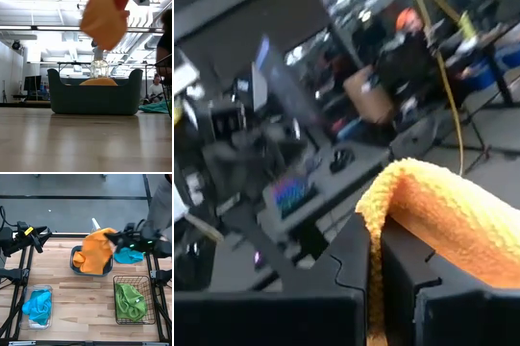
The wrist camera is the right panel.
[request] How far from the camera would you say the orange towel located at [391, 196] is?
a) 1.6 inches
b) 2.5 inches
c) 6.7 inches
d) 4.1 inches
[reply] d
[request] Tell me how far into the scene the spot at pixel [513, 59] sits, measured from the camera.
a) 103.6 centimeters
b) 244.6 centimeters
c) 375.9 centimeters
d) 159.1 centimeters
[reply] c
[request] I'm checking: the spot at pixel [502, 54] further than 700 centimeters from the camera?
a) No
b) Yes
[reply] a
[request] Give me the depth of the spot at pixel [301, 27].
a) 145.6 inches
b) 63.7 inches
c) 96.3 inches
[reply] a
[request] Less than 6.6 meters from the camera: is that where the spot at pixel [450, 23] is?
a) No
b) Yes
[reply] b
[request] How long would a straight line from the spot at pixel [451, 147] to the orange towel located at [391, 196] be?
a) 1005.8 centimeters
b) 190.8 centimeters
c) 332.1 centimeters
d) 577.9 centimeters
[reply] c
